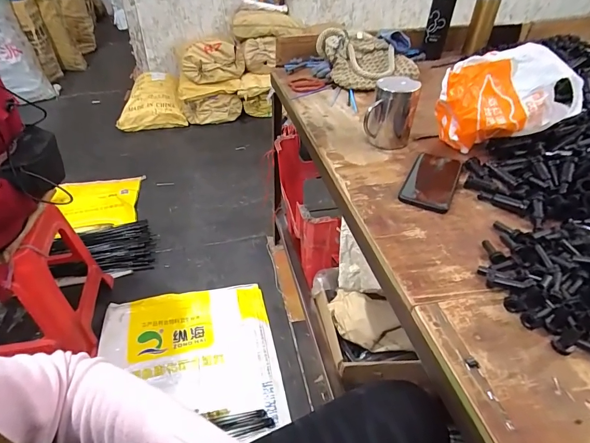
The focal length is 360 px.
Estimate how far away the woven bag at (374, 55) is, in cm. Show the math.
Edges: (316, 52), (418, 67)
Physical span ≈ 28.0 cm
Span in pixels = sqrt((418 - 316)^2 + (67 - 52)^2) = 103 px
Depth = focal length * physical span / span in pixels = 360 * 28.0 / 103 = 97.9 cm
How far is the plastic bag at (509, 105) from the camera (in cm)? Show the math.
Edges: (437, 123), (583, 80)
Physical span ≈ 26.9 cm
Span in pixels = sqrt((583 - 437)^2 + (123 - 80)^2) = 152 px
Depth = focal length * physical span / span in pixels = 360 * 26.9 / 152 = 63.7 cm
